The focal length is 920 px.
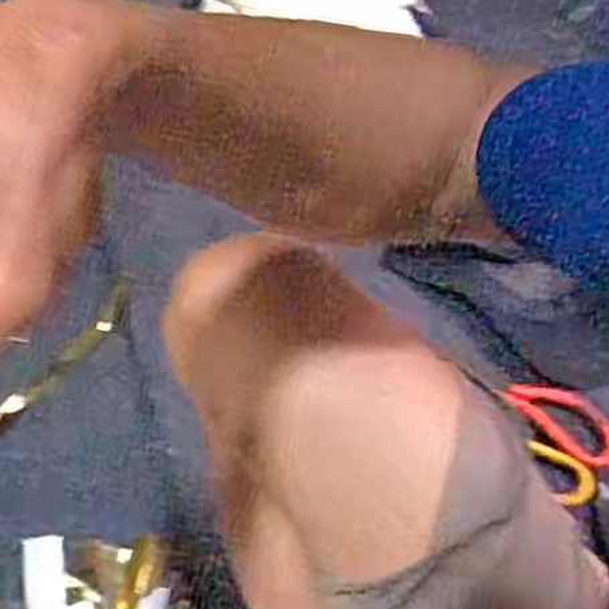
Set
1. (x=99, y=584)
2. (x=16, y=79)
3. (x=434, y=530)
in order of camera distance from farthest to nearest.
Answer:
(x=99, y=584)
(x=434, y=530)
(x=16, y=79)

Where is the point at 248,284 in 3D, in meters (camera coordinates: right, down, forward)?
(-0.030, -0.011, 0.492)

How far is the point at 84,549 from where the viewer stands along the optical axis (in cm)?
76.2

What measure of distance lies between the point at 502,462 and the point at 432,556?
6.6 centimetres

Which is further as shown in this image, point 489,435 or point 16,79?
point 489,435

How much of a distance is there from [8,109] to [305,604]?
372 mm

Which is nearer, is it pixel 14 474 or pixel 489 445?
pixel 489 445

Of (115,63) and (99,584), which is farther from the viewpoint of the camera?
(99,584)

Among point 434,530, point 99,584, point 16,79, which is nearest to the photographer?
point 16,79

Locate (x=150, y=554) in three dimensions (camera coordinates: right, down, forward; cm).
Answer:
(-13.0, 21.2, 76.6)

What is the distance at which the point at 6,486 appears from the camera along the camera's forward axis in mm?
780

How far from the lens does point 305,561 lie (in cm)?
51.0

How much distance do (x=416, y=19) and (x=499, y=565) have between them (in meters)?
0.781

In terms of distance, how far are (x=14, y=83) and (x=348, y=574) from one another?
360 mm

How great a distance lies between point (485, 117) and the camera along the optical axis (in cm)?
37.5

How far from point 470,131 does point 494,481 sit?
0.214 m

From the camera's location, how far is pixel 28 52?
22.2cm

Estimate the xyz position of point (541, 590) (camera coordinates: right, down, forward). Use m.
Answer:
(0.127, 0.156, 0.517)

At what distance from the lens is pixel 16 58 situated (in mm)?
221

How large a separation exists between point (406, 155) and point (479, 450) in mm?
199

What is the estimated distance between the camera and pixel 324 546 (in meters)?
0.506

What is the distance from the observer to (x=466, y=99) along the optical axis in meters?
0.374

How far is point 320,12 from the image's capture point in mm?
1106
